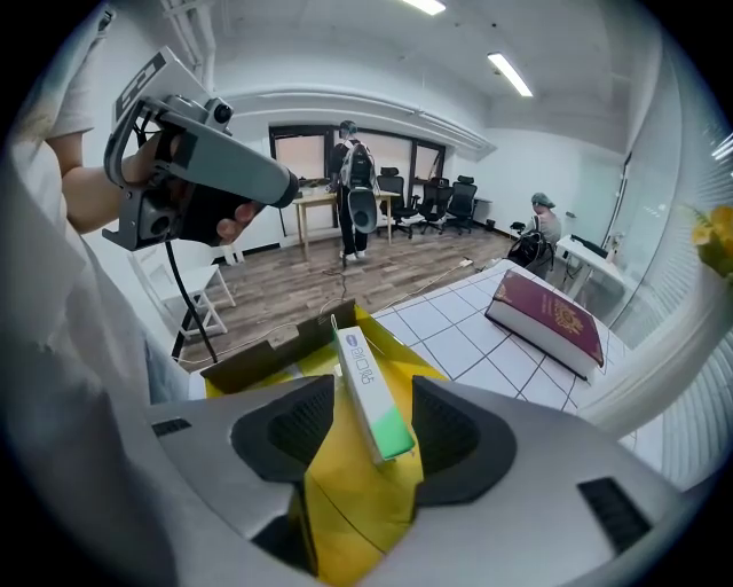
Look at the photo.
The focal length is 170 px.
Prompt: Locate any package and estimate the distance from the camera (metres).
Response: 370,390, 0.11 m

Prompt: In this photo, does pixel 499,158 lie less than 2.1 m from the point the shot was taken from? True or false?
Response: False.

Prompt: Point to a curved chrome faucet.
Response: Not found.

